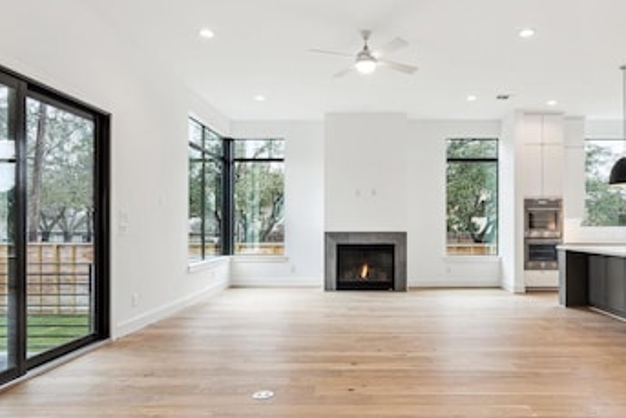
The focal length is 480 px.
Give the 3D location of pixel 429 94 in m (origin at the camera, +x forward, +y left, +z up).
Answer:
(6.81, -1.72, 1.66)

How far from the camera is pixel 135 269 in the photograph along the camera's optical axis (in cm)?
525

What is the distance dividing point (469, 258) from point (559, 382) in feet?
17.3

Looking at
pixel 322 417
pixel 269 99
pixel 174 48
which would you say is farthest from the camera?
pixel 269 99

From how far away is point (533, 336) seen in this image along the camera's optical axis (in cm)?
456

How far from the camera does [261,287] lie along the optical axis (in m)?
8.58

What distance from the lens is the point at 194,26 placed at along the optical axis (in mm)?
4710

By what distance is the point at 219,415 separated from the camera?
2.86m

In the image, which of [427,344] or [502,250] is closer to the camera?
[427,344]

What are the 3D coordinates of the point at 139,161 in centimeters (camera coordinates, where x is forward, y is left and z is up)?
(537, 182, 50)

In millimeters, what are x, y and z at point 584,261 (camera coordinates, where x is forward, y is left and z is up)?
(6257, -3783, -736)

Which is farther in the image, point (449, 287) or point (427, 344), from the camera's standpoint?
point (449, 287)

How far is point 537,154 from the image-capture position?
7.71 metres

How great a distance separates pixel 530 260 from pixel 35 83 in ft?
23.4

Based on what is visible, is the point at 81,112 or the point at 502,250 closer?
the point at 81,112

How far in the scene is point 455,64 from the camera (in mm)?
5528

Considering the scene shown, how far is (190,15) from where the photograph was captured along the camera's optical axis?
4.46 metres

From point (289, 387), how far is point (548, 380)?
6.00ft

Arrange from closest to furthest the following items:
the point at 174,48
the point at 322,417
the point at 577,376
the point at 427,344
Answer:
1. the point at 322,417
2. the point at 577,376
3. the point at 427,344
4. the point at 174,48

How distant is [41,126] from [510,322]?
496 cm

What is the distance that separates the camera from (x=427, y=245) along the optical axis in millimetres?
8432

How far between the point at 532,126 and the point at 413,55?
357cm

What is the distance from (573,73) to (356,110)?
11.1ft
